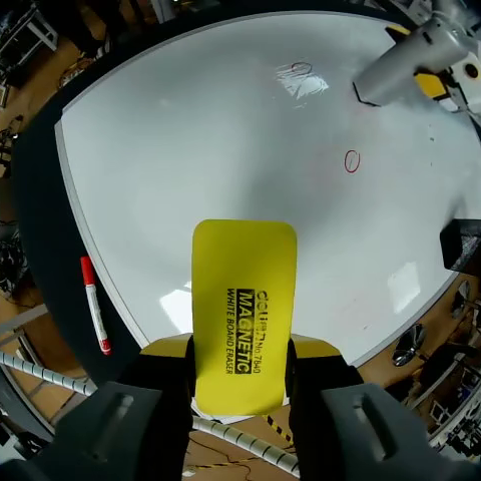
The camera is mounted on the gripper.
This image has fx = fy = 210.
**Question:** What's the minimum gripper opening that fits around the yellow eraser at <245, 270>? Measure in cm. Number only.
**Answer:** 4.4

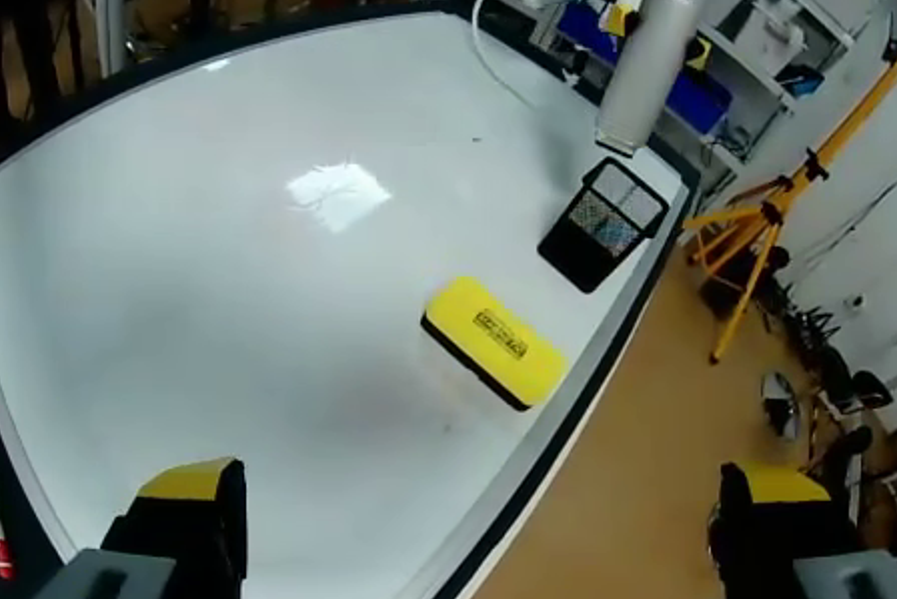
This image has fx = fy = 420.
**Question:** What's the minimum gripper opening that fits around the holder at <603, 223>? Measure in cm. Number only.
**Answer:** 7.1

